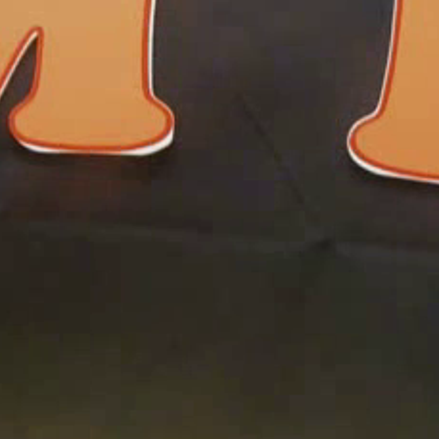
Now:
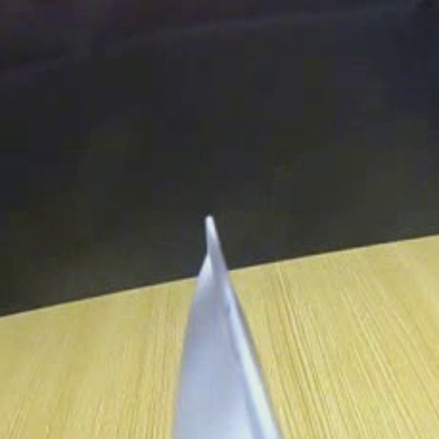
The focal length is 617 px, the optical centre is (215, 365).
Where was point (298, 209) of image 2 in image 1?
[158, 424]
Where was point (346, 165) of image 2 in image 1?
[205, 389]
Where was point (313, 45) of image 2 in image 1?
[199, 264]
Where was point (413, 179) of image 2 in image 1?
[272, 416]
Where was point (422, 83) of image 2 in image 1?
[302, 322]
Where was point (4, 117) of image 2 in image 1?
out of view
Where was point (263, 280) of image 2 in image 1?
out of view
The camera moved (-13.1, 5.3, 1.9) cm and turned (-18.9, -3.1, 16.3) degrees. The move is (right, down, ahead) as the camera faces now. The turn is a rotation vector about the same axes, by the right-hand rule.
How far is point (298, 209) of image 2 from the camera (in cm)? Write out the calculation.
Match in image 1: (158, 424)
Lens distortion: too large to triangulate
Depth: about 62.8 cm
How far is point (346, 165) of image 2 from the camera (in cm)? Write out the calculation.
Match in image 1: (205, 389)
Lens distortion: too large to triangulate
Depth: about 58.9 cm
